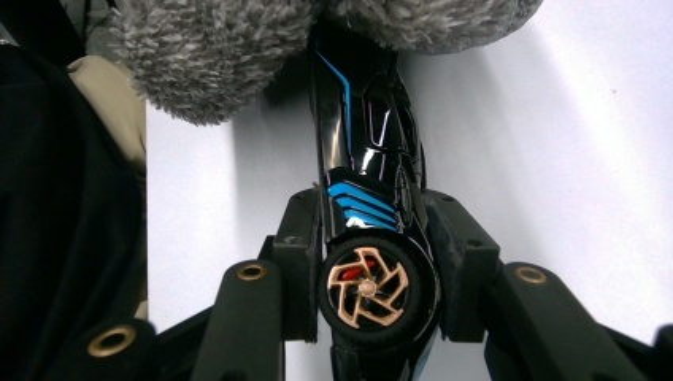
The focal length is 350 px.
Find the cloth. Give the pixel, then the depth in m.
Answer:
(238, 48), 0.097 m

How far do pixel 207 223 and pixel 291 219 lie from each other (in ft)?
0.27

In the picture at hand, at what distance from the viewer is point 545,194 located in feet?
0.49

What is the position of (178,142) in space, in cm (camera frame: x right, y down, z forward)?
(-7.5, -2.3, 16.3)

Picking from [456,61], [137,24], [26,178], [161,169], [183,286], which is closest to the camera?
[137,24]

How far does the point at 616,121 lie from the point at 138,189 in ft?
0.98

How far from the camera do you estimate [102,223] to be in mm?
227

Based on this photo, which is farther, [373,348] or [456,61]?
[456,61]

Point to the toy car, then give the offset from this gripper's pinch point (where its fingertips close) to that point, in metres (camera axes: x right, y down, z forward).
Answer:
(369, 238), offset (-0.002, 0.004, -0.040)

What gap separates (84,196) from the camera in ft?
0.74

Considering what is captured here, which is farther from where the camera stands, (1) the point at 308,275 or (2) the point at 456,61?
(2) the point at 456,61

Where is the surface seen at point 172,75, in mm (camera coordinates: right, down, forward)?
(-49, -34, 102)

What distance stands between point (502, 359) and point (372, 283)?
0.03m

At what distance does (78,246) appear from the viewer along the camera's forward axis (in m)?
0.21

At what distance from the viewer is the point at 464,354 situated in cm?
12.5

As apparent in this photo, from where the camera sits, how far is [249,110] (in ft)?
0.56

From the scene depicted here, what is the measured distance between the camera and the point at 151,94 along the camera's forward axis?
0.11m

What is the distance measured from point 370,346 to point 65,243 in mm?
226

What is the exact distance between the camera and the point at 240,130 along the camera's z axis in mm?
165
